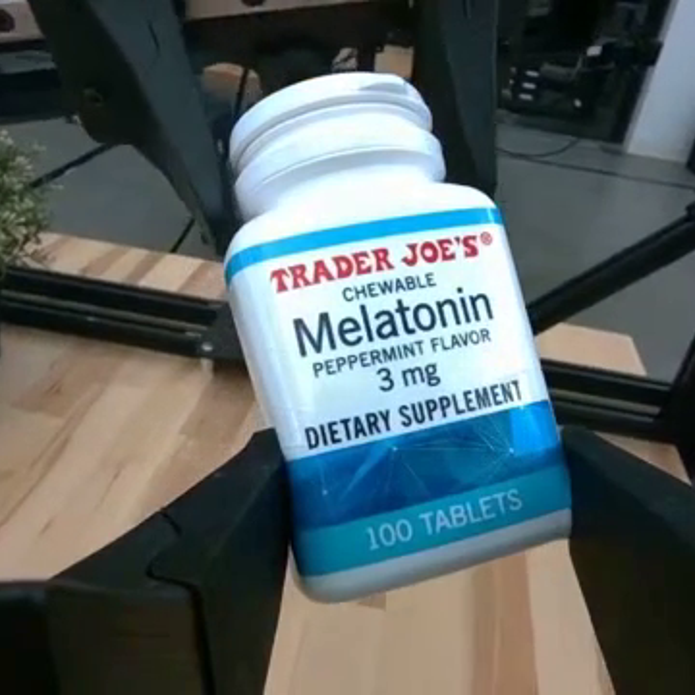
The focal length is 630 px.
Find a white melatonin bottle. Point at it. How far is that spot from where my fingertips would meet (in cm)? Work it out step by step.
Where the fingertips would meet: at (419, 463), depth ≈ 11.0 cm
White melatonin bottle: at (385, 338), depth ≈ 9.7 cm
Ahead = object depth − fingertip depth = 9.7 − 11.0 = -1.3 cm
Right of the fingertips ≈ -0.6 cm
Down from the fingertips ≈ -2.1 cm
Distance = √(ahead² + right² + down²) = √((-1.3)² + (-0.6)² + (-2.1)²) = 2.5 cm
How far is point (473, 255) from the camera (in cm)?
10.2
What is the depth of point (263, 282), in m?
0.097
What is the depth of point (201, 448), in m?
0.474
